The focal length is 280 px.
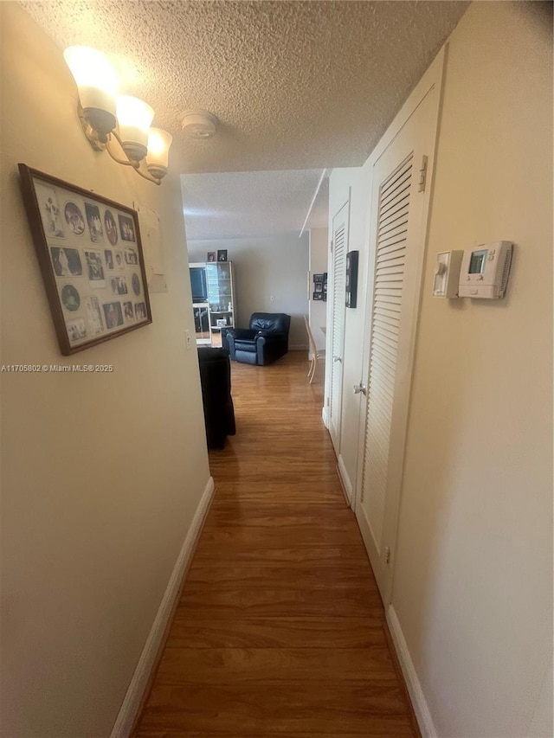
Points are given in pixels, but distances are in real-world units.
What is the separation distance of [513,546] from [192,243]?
6875 millimetres

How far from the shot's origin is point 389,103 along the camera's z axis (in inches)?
40.8

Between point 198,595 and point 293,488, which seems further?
point 293,488

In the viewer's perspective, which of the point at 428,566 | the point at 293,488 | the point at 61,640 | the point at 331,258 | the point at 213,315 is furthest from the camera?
the point at 213,315

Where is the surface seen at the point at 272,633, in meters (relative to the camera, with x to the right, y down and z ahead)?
(-0.02, 1.23, 1.30)

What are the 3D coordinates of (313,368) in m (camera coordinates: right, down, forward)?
(0.60, -0.01, 4.51)

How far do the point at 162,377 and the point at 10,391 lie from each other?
0.76 meters

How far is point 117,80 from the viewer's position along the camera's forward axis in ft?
2.66

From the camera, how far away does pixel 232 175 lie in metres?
2.35

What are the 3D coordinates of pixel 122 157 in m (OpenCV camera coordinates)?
(-0.57, -0.78, 1.03)

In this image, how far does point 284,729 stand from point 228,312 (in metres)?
5.87

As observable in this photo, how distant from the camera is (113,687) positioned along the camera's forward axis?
3.10 feet

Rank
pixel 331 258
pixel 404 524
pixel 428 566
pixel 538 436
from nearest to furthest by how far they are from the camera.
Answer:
pixel 538 436 → pixel 428 566 → pixel 404 524 → pixel 331 258

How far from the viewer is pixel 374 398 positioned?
148 cm

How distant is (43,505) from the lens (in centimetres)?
69

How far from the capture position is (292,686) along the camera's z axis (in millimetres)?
1125

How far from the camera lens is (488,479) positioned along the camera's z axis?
646 mm

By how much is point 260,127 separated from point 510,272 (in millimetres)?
1148

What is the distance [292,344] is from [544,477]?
19.8ft

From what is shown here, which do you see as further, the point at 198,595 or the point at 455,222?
the point at 198,595

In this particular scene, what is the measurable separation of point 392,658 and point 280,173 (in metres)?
3.15

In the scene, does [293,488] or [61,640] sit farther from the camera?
[293,488]

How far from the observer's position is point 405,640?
1.14 m
